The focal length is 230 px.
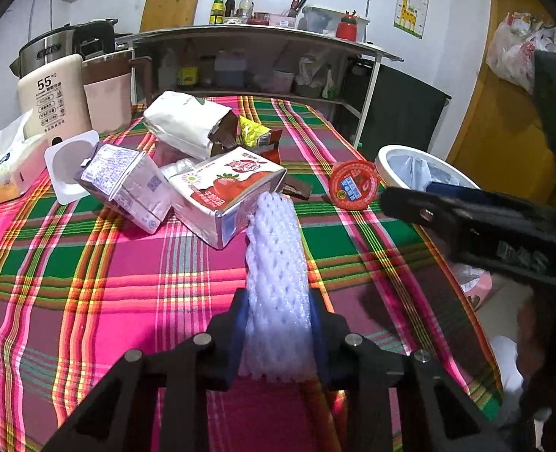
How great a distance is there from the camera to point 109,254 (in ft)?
0.433

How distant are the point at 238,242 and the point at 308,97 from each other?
1.143 meters

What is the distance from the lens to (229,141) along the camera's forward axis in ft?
0.574

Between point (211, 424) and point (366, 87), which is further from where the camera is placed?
point (366, 87)

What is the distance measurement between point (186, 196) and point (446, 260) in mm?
217

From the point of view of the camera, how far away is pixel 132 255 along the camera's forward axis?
0.135m

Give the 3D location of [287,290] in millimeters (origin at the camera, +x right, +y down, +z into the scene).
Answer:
(5, 30, 105)

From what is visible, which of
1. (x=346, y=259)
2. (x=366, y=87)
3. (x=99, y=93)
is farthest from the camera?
(x=366, y=87)

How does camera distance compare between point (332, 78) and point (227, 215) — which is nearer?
point (227, 215)

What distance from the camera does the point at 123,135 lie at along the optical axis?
0.274m

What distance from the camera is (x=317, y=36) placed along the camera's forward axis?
65.1 cm

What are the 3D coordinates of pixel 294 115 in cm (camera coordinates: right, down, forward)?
(2.9, -19.5, 38.1)

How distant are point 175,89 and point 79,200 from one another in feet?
3.574

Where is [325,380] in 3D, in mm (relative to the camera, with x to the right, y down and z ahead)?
(16, 50, 63)

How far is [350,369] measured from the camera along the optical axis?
0.062 meters

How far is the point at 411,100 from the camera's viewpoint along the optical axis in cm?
106.3

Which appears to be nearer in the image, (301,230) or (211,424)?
(211,424)

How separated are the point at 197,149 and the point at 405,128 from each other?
1428 mm

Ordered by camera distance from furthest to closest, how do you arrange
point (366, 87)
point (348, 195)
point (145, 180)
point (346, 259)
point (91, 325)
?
1. point (366, 87)
2. point (348, 195)
3. point (346, 259)
4. point (145, 180)
5. point (91, 325)

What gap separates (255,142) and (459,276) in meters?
0.278

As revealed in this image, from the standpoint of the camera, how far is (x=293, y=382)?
9.5cm

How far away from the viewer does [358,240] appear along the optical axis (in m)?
0.174

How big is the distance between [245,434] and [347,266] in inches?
4.75
